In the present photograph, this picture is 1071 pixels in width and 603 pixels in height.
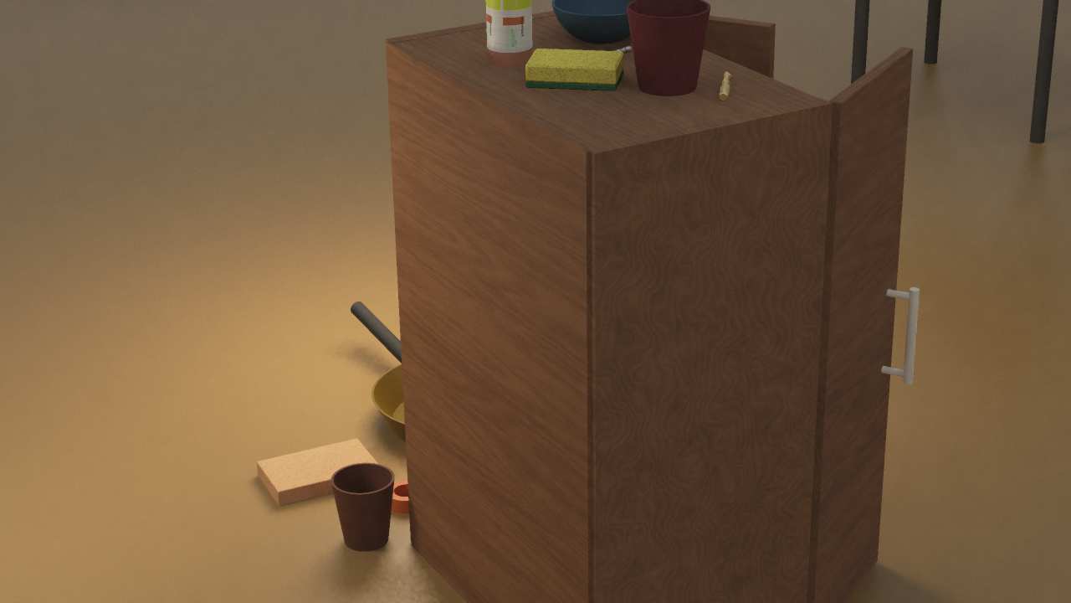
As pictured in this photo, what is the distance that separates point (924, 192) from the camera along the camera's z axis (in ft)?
10.980

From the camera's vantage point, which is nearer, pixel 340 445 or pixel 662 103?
pixel 662 103

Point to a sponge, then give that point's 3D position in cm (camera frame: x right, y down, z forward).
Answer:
[575, 69], at (3.9, -23.0, 184.1)

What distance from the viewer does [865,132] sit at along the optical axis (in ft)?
6.164

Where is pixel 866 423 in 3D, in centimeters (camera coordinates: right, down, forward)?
(37.0, 13.6, 207.4)

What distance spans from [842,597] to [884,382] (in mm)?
251

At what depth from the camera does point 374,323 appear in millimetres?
2718

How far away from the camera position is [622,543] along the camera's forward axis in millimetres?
1862

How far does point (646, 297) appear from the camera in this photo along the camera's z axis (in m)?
1.765

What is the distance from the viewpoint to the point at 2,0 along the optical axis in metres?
4.677

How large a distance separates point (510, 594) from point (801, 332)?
446mm

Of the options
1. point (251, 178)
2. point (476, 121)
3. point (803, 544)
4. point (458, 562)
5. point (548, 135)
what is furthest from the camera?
point (251, 178)

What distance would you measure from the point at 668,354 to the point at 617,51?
0.319 m

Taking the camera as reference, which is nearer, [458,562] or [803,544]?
[803,544]

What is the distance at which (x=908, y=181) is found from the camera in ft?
11.151

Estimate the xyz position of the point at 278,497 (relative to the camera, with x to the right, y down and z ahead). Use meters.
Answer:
(-0.327, 0.249, 2.361)

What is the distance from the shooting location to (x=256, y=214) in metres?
3.297

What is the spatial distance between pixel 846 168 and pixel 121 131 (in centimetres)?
220.7

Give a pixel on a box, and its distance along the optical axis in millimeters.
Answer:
(309, 471), 2405 millimeters
